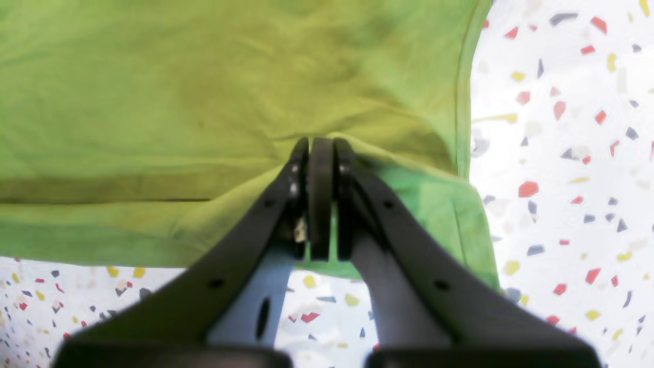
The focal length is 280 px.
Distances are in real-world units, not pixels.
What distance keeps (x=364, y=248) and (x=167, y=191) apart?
192 millimetres

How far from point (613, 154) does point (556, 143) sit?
0.038m

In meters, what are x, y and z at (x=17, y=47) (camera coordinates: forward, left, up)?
(0.218, 0.248, 0.109)

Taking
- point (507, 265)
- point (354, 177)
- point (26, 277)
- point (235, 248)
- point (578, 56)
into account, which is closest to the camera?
point (235, 248)

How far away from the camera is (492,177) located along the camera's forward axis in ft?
0.645

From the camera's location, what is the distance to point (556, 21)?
0.175m

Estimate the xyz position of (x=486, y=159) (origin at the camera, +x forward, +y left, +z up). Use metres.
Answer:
(0.195, -0.111, 0.017)

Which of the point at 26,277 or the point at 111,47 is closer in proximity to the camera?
the point at 111,47

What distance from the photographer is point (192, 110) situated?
0.211 m

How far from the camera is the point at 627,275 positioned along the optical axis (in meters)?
0.199

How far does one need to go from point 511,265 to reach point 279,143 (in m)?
0.194

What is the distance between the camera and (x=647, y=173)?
18.5 cm

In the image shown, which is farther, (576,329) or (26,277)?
(26,277)

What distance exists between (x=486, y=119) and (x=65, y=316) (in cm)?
40.6

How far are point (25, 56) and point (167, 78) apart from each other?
0.124 m

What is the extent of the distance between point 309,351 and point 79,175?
243 mm

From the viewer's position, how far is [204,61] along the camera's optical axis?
0.668 ft

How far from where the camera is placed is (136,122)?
21.7 centimetres

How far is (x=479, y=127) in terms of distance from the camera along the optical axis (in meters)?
0.191

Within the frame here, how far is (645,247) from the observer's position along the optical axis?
0.635 ft

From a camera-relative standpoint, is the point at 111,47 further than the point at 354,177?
Yes

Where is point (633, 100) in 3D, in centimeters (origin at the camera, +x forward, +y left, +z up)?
(17.8, -19.9, 5.5)

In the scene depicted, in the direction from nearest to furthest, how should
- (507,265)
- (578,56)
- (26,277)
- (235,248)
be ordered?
(235,248), (578,56), (507,265), (26,277)
